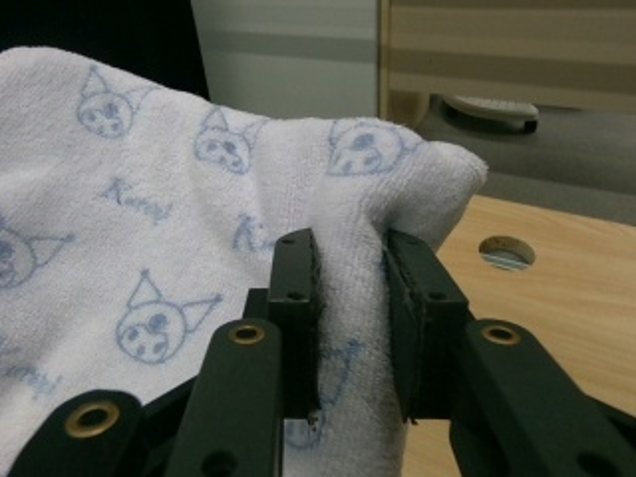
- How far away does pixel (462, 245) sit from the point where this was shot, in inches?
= 16.5
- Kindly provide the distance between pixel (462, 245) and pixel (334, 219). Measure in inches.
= 14.0
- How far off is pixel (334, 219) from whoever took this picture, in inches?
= 3.6
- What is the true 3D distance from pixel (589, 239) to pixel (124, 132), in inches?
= 16.7
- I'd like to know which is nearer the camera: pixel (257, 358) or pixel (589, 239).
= pixel (257, 358)
